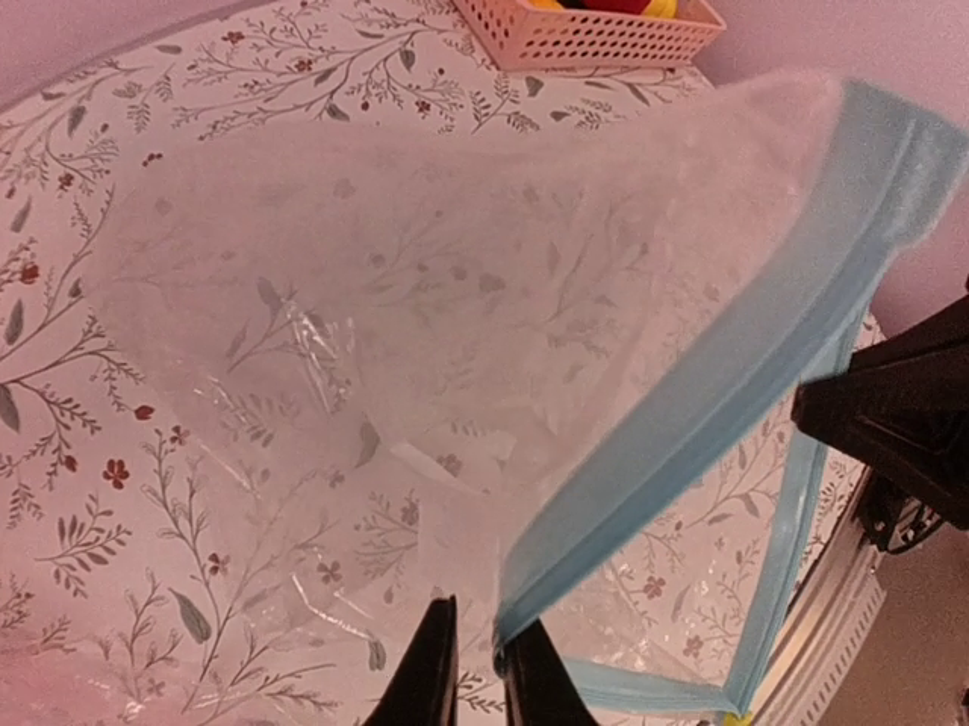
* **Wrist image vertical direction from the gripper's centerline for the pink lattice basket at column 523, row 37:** up
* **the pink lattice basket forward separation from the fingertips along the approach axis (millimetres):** 396
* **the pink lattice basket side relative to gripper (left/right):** right
